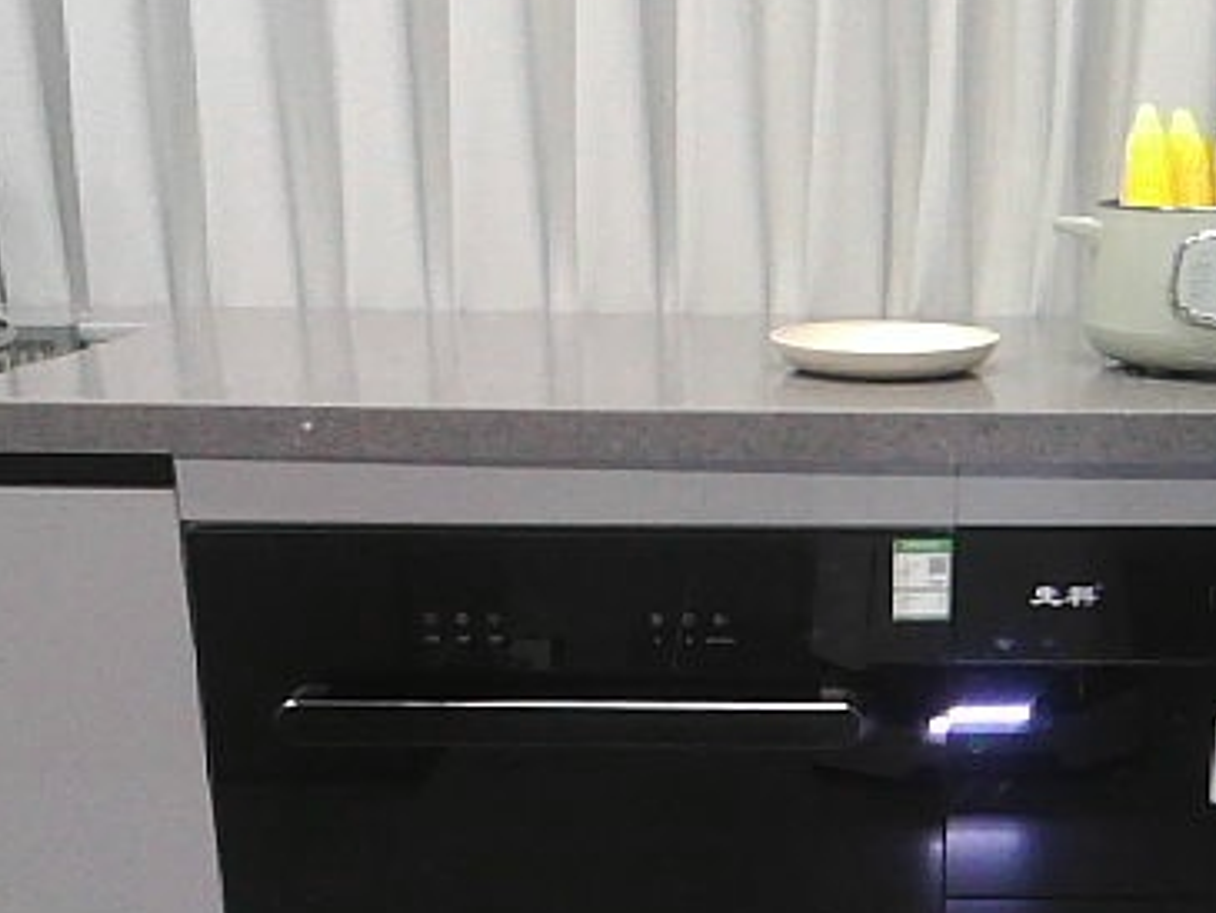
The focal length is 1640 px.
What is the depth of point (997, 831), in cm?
132.4
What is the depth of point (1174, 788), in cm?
131.1
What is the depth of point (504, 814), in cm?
131.7
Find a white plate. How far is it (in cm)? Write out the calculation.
Location: (857, 354)
Edge pixels: (777, 349), (991, 349)
Size in pixels = 991 - 777 = 214 px
Real size ≈ 17.4 cm
Depth = focal length · real size / size in pixels = 1640 · 17.4 / 214 = 133.3 cm
